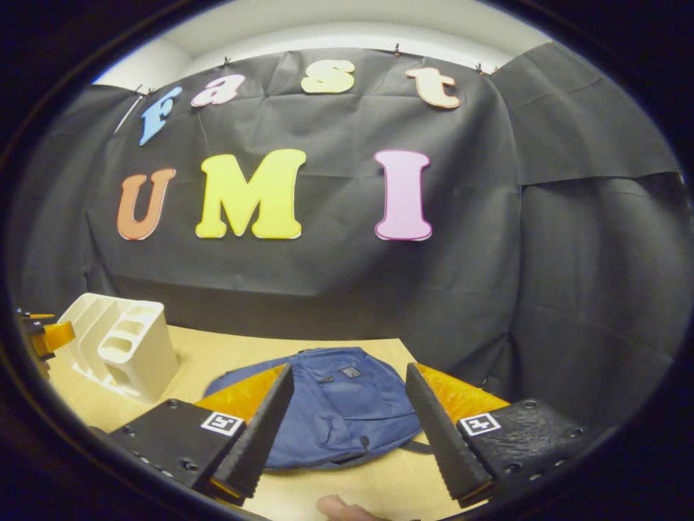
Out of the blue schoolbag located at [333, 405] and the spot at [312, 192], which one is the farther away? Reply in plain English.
It's the spot at [312, 192].

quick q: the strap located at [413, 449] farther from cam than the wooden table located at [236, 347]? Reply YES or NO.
NO

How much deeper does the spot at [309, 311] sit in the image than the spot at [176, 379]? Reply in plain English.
I'd say 11.7 in.

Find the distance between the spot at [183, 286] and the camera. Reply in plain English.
It's about 25.7 in away.

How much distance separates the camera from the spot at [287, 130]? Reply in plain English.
I'd say 25.3 in.

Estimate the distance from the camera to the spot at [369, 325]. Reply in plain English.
Its depth is about 28.4 in.

